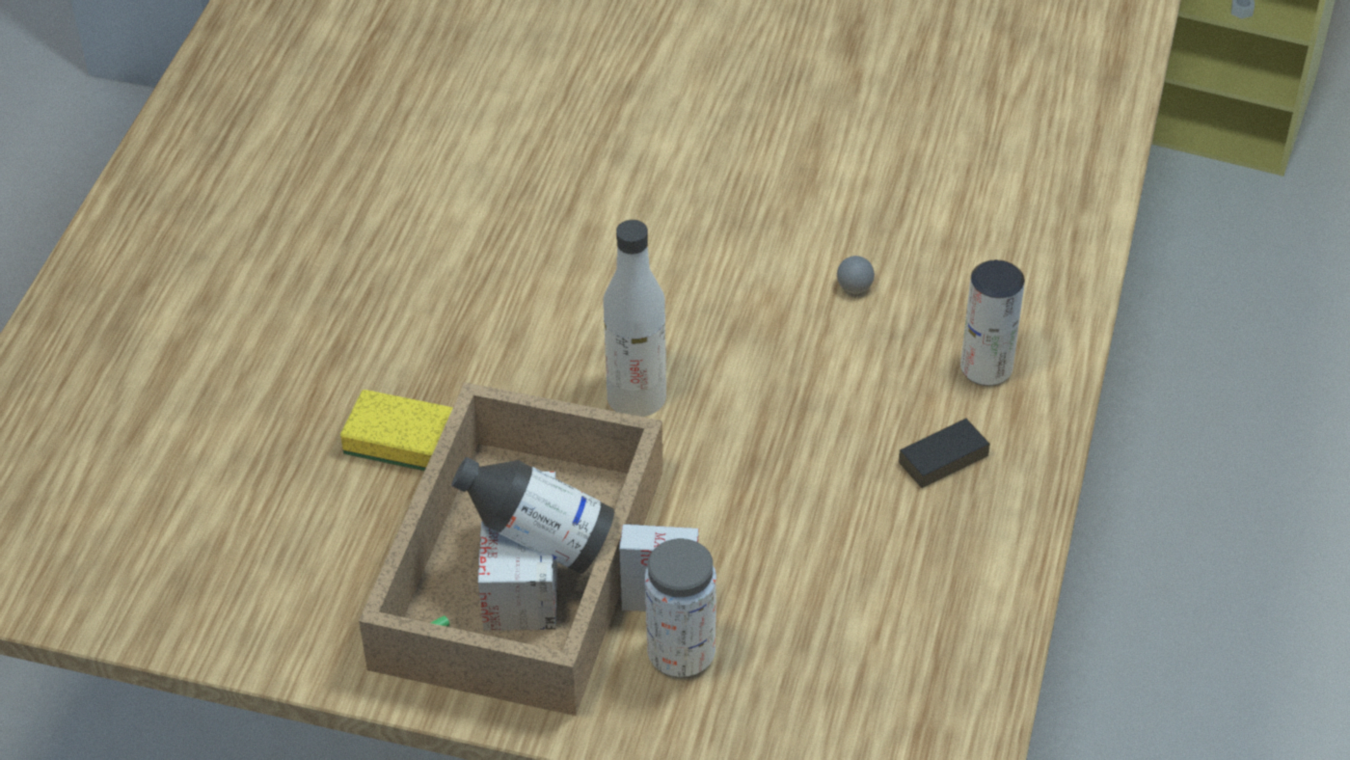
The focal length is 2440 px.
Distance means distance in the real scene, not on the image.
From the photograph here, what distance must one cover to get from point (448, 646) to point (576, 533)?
0.505 ft

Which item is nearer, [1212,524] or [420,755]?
[420,755]

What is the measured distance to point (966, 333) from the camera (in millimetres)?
2441

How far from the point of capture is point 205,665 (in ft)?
7.367

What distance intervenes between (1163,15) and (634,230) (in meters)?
0.886

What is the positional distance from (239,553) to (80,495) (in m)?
0.180

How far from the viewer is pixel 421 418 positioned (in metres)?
2.411

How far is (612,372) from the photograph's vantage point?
7.923 feet

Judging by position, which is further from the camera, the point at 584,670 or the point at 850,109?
the point at 850,109

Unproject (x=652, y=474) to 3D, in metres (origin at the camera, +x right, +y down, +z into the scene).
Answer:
(-0.022, 0.090, 2.347)

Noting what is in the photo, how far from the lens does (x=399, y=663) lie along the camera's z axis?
7.275ft

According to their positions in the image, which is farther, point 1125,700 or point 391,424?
point 1125,700

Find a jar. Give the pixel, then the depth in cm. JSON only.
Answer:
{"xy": [681, 607], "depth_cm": 215.0}

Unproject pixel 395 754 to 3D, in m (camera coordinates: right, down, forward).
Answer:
(-0.357, 0.479, 3.123)

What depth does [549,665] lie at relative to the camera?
7.080 ft

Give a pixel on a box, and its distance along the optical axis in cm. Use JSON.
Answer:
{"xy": [944, 452], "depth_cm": 238.8}

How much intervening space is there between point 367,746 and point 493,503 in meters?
1.017

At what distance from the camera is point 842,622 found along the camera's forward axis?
89.52 inches

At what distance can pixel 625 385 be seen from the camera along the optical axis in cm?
241.6
